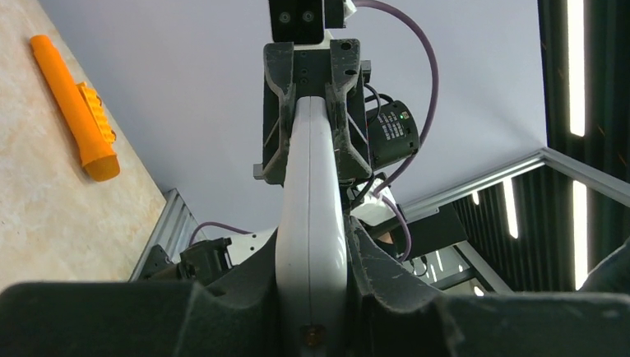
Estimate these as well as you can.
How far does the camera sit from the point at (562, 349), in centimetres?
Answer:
3.1 centimetres.
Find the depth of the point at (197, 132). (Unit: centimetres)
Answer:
80.0 centimetres.
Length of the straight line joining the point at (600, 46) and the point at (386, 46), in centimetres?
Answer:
195.2 centimetres.
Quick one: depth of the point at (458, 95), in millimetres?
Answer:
851 millimetres.
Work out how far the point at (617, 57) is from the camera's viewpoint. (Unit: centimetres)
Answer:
189.1 centimetres.
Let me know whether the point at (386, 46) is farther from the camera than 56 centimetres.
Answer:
Yep.
